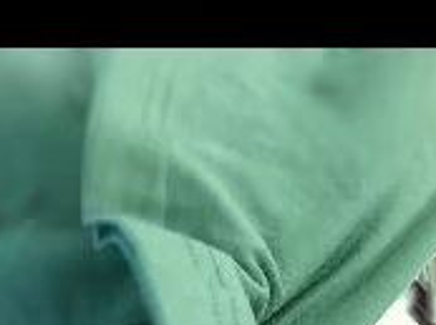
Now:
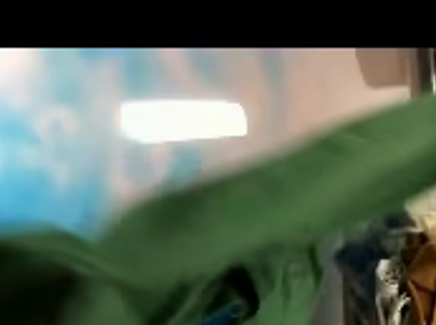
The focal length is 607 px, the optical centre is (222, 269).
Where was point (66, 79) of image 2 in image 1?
out of view
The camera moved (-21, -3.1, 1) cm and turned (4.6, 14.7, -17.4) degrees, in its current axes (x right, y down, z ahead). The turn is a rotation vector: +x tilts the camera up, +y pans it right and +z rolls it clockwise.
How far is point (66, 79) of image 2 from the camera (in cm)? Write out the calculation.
Match in image 1: out of view, so can't triangulate
Estimated depth ≈ 39.2 cm
